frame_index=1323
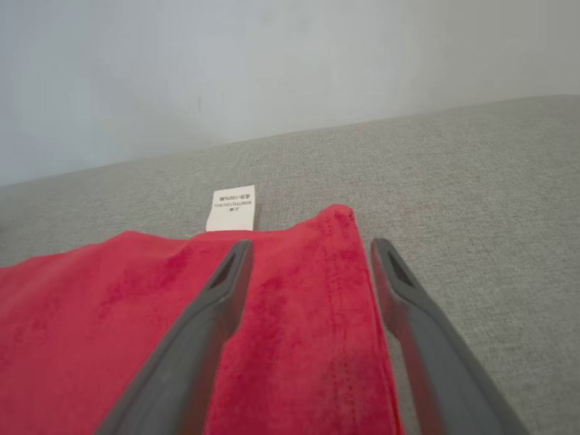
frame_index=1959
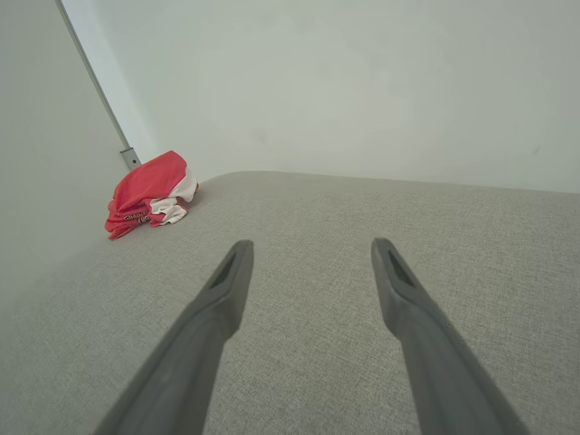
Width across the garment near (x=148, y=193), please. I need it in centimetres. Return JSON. {"estimate_cm": 15.1}
